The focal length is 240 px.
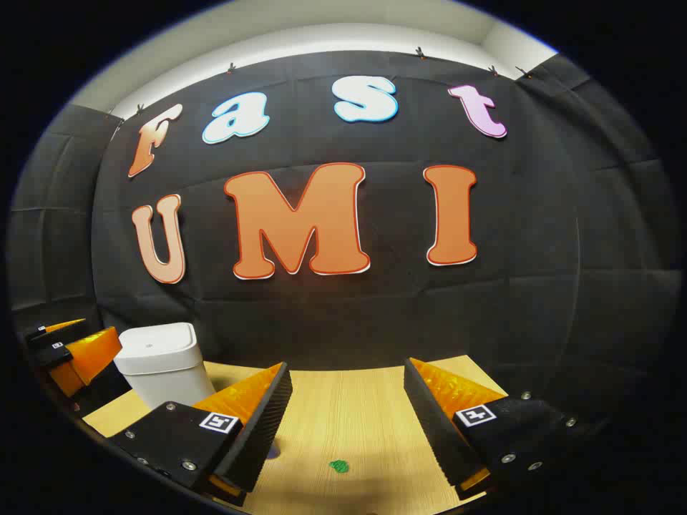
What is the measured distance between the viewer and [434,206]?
704 mm

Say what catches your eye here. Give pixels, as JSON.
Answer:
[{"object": "desktop", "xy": [345, 400]}, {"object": "bin", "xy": [160, 372]}]

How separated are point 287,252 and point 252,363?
0.494 metres

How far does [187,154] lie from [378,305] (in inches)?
36.27

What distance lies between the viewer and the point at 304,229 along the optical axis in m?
0.695

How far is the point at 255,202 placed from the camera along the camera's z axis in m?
0.680

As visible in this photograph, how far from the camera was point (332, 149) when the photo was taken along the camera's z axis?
0.677 meters

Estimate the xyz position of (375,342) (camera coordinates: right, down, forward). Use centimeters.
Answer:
(11.2, 32.3, 74.9)

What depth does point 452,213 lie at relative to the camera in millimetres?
708

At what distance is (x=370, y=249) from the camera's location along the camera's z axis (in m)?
0.714

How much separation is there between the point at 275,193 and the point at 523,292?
101.1 centimetres

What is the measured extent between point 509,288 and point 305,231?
0.785m

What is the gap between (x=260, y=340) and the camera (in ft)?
2.423

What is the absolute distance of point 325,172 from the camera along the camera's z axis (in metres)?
0.677

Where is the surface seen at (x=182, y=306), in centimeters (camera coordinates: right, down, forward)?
(-60.3, 19.3, 71.3)
